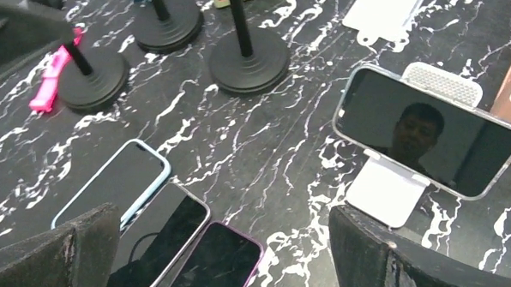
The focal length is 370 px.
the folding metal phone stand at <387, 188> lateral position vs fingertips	Right by 16.6 centimetres.
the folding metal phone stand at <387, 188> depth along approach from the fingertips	15.6 centimetres.
